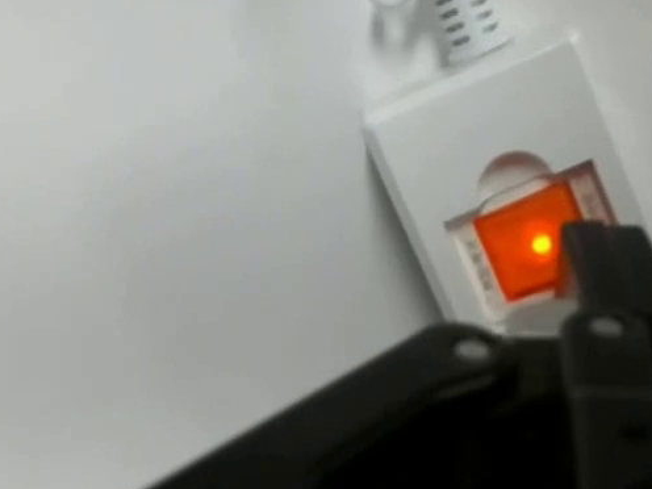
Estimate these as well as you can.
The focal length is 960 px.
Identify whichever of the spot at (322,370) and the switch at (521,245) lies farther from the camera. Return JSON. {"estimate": "spot at (322,370)"}
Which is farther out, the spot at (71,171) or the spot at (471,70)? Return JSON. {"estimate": "spot at (71,171)"}
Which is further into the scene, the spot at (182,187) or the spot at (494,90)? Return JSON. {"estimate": "spot at (182,187)"}
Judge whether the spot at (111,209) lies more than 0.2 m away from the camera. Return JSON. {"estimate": true}
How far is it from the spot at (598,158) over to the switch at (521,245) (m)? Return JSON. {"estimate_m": 0.024}
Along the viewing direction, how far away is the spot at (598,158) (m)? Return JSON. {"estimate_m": 0.188}
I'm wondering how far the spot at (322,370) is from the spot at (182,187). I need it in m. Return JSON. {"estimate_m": 0.057}
